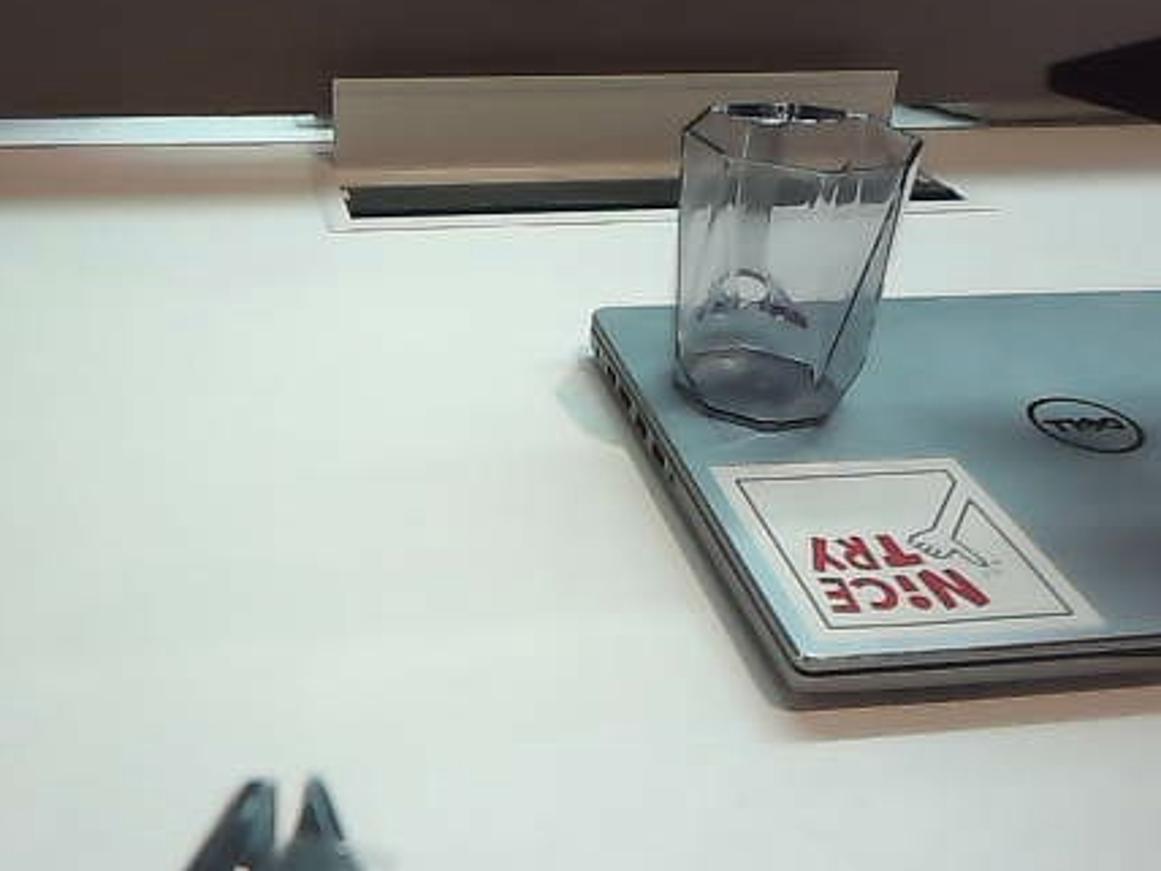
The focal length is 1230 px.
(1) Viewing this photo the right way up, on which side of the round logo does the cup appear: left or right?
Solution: Left
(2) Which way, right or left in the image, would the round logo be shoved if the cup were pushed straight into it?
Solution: Right
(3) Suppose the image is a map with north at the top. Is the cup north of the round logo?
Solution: Yes
